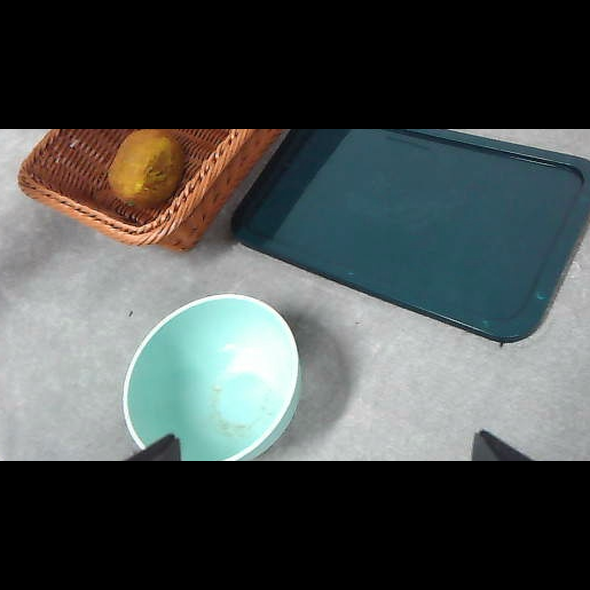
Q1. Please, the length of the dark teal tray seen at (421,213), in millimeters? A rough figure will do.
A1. Maybe 271 mm.

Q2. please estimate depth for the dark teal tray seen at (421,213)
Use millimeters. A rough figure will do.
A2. Somewhere near 414 mm.

